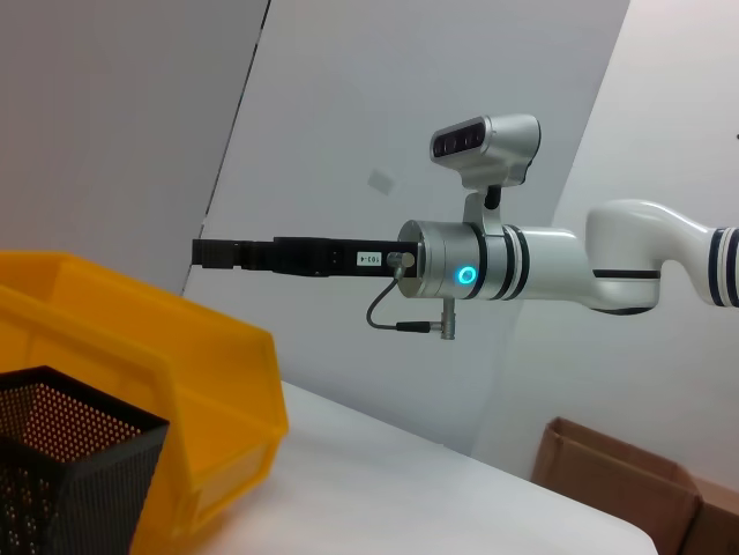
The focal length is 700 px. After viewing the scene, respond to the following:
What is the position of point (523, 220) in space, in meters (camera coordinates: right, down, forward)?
(0.184, -0.069, 0.803)

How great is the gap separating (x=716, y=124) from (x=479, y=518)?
7.435ft

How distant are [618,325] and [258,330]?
91.30 inches

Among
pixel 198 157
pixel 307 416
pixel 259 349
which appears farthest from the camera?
pixel 198 157

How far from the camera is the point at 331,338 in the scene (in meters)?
0.851

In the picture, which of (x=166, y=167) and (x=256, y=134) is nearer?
(x=166, y=167)

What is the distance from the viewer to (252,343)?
501mm

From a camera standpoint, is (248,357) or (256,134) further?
(256,134)

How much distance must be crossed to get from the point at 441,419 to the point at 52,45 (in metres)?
0.552

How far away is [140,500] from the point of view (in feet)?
1.050

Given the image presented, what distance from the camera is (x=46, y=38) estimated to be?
21.43 inches

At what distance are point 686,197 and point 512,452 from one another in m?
1.118

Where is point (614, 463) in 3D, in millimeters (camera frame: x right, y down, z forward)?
(851, 612, 2387)

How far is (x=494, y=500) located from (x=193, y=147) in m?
0.496

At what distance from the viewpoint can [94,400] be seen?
1.077 ft

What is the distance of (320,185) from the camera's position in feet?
2.787

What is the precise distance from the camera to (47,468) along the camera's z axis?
253 mm

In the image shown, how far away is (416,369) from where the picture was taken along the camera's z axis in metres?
0.830

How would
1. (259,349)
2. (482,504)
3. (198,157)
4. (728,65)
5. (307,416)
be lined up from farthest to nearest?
(728,65) > (198,157) > (307,416) > (482,504) > (259,349)

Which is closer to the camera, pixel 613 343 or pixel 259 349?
pixel 259 349

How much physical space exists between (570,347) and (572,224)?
0.456m

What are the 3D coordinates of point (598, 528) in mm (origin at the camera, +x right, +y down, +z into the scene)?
(230, 241, 690)

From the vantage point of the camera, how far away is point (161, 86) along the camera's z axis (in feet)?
2.311
